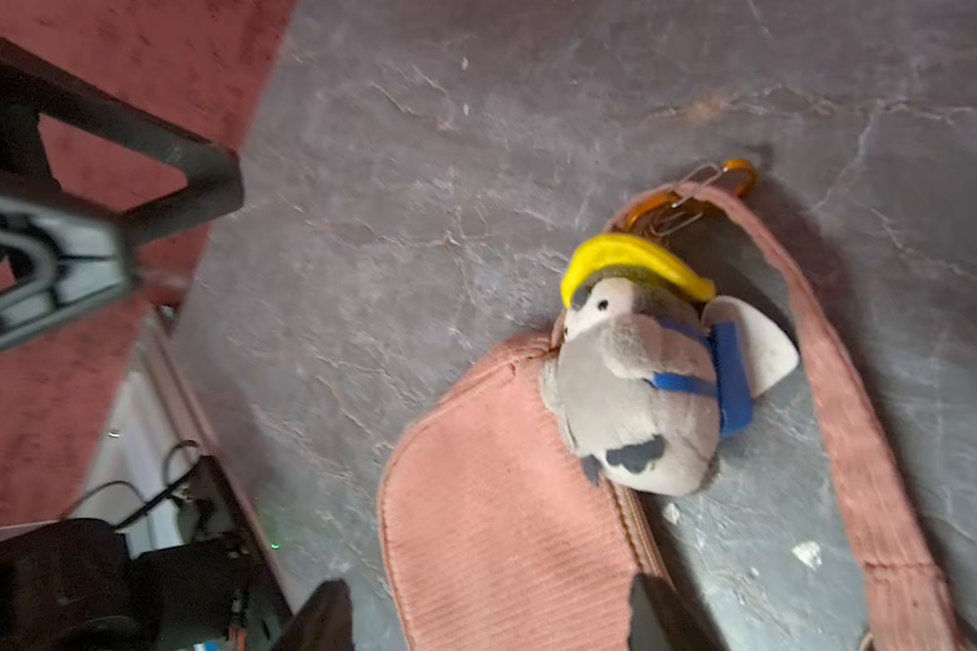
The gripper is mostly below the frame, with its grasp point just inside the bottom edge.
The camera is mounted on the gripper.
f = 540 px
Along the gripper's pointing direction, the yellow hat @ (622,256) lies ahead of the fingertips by 12.3 cm.
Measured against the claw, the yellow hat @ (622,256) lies right.
